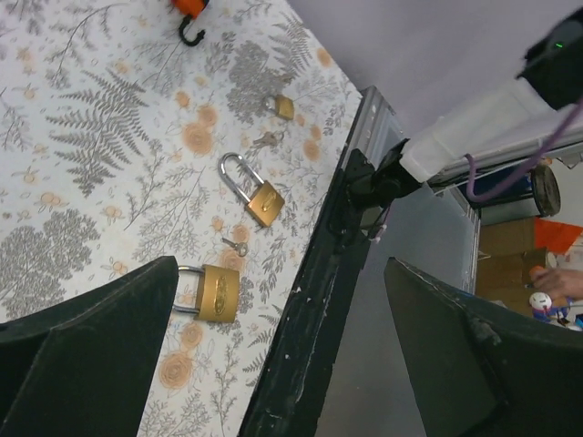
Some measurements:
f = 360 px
Query: How far is the brass padlock seen at (217, 290) beyond where the jaws currently end, along the gripper axis? Answer in a sentence.
Result: Measured along the approach axis, the fingertips are short of the brass padlock seen at (217, 290) by 5.2 inches.
Query: Align with the small key seen at (241, 248): left or right? Answer in a sentence.
Result: The small key seen at (241, 248) is positioned to the gripper's left.
Query: L/R offset to the brass padlock seen at (217, 290) from the tips? Answer in a sentence.
Result: The side-to-side move that centers the gripper on the brass padlock seen at (217, 290) is 3.2 inches left.
Query: For this image, determine the depth of the small key seen at (241, 248). Answer in a sentence.
Result: The distance between the lens and the small key seen at (241, 248) is 19.3 inches.
